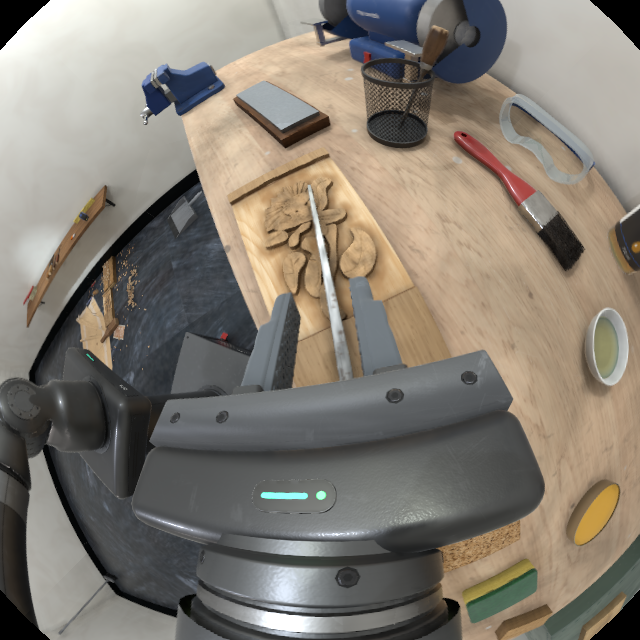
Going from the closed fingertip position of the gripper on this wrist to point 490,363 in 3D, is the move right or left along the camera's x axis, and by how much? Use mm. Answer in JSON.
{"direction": "right", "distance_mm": 45}

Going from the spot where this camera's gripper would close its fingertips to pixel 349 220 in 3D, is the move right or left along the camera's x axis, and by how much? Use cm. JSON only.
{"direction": "right", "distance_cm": 2.5}

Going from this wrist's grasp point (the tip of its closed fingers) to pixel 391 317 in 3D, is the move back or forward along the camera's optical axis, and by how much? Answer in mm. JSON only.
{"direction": "forward", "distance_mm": 42}

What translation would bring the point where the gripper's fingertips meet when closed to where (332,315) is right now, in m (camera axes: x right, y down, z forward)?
(0.008, 0.009, 0.046)

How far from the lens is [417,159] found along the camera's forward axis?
247 mm

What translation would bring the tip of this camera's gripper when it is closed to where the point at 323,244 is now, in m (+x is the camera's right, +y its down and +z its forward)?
(0.001, -0.053, 0.060)

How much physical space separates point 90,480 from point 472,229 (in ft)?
9.966

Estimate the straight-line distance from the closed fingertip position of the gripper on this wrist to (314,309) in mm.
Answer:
62

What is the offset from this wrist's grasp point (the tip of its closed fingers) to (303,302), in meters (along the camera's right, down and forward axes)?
(-0.017, -0.002, 0.064)

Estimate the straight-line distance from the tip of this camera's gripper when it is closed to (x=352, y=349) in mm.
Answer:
62

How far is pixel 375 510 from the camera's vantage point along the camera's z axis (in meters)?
0.038

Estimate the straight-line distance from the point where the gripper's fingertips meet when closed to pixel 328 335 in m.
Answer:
0.056

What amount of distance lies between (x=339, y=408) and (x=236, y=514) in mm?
37

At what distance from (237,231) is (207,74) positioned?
49.2 cm

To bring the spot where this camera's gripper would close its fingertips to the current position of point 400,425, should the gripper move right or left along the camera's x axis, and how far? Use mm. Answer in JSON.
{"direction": "right", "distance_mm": 16}

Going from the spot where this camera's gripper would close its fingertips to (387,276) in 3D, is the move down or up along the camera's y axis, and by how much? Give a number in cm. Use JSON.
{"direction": "up", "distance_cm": 2.4}

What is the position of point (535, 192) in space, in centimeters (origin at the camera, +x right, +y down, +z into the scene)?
(25.8, -15.2, 19.5)

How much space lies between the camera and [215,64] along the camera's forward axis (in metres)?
0.777

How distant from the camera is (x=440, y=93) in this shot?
0.263 metres

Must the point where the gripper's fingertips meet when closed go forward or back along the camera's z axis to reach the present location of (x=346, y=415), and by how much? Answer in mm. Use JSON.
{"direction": "back", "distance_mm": 94}
